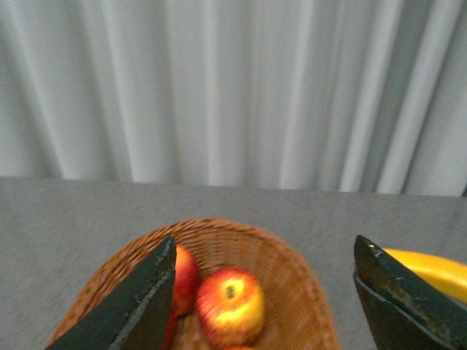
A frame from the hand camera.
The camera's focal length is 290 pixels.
If a cloth is pulled across the picture starting from the left edge, which gets covered first: the apple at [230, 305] or the banana?
The apple.
Which way, right or left, should the view swing so the shot moves off the banana and onto the apple?
Left.
